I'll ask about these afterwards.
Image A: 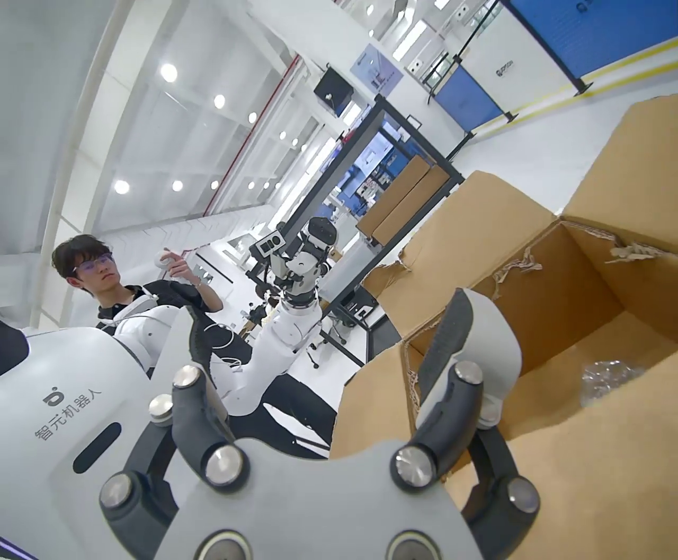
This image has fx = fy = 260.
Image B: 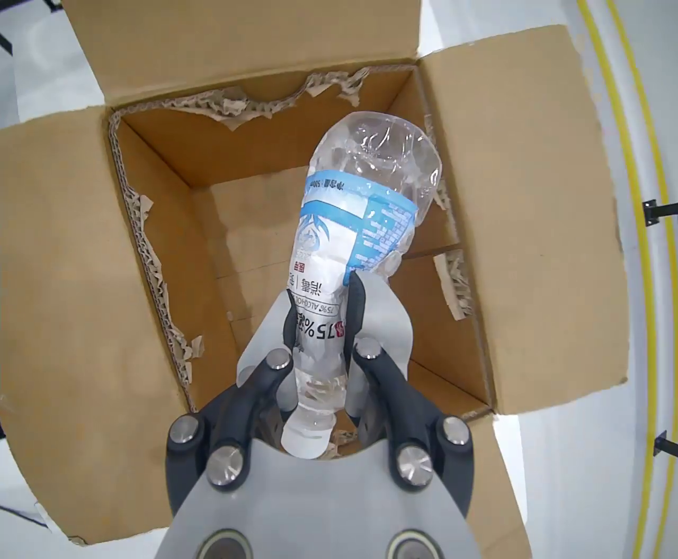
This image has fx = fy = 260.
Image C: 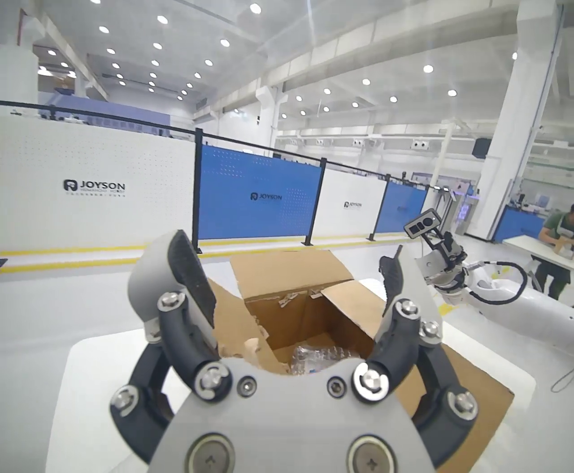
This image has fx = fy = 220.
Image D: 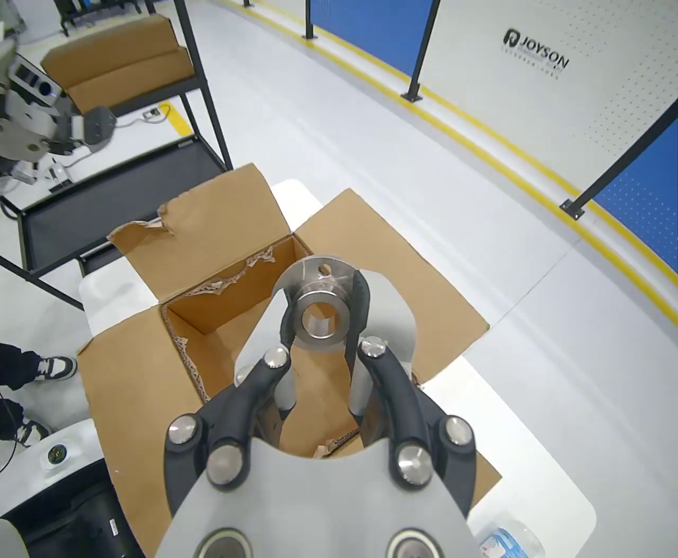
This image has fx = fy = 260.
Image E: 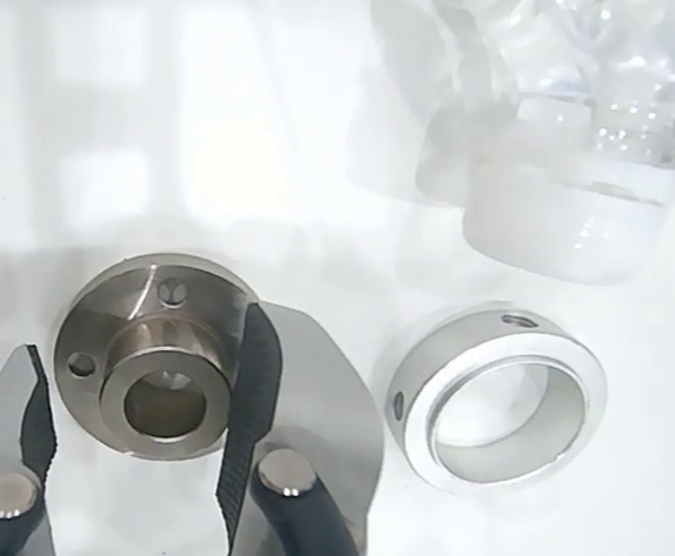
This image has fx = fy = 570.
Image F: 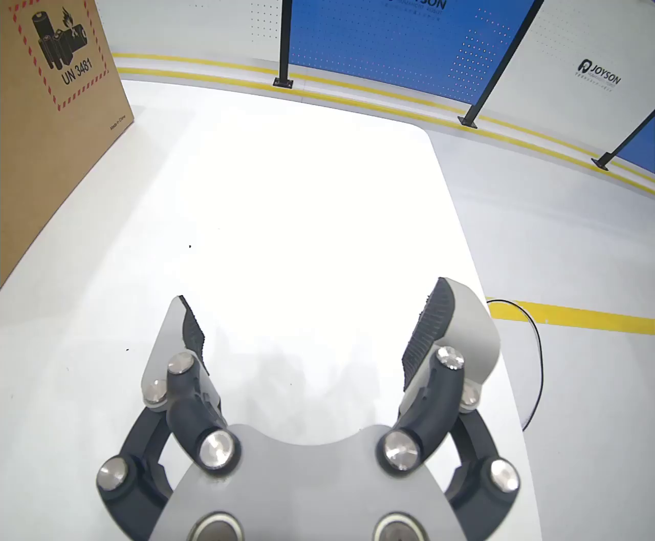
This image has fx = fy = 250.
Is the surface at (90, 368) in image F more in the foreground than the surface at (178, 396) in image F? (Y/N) N.
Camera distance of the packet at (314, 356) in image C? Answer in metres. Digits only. 0.47
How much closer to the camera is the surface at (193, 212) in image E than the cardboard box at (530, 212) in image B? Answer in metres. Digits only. 0.06
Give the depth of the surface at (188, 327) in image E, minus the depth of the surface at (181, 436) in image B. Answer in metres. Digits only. 0.06
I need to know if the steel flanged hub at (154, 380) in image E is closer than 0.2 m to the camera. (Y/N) Y.
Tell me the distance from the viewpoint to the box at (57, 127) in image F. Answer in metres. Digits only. 0.20
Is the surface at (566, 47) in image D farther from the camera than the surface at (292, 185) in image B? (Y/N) Y.
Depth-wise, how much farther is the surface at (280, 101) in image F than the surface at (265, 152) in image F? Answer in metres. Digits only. 0.08
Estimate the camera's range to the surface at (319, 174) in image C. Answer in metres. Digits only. 2.68
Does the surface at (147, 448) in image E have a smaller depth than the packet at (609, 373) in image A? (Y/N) Y.
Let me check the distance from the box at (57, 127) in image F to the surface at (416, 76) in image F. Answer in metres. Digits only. 2.21
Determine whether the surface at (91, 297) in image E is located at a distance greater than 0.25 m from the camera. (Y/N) N.
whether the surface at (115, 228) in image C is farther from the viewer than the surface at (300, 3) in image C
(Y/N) N.
